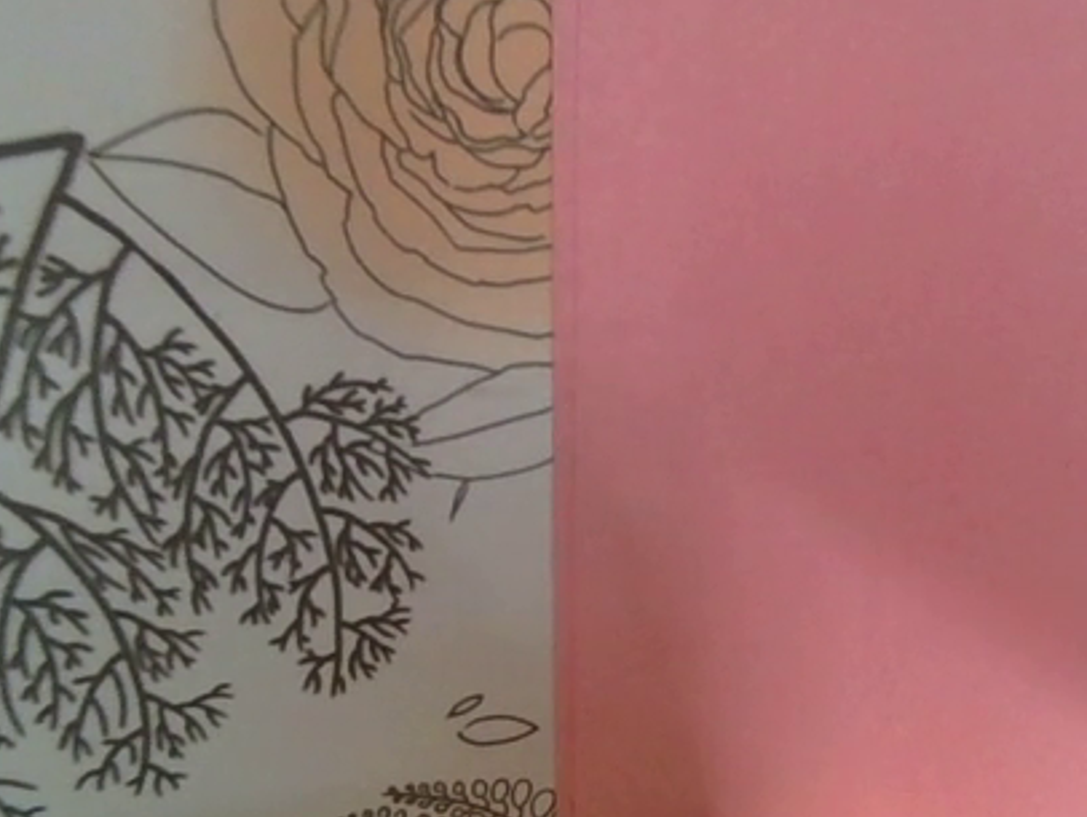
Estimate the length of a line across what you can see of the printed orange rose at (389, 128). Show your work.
Physical span ≈ 1.9 cm
Endpoints: (269, 128), (550, 128)
Span in the image = 550 - 269 = 281 px
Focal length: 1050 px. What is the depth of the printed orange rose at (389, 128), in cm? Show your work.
Depth = focal length * physical span / span in the image = 1050 * 1.9 / 281 = 7.1 cm
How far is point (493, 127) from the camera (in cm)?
7.2
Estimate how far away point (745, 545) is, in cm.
8.7
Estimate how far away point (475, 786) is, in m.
0.08
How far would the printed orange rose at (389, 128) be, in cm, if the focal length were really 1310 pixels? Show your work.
Depth = focal length * physical span / span in the image = 1310 * 1.9 / 281 = 8.9 cm
